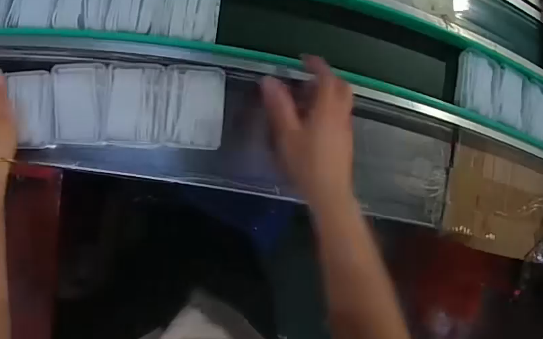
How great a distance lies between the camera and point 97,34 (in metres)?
0.387

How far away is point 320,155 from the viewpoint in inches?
14.32

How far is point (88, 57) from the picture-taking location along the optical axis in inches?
15.23

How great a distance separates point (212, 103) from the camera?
41.2 centimetres

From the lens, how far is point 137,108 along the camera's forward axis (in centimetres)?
39.9

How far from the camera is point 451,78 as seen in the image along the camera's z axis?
0.491m

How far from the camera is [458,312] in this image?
2.298ft

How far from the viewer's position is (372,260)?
1.187ft

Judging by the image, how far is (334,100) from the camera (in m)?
0.379
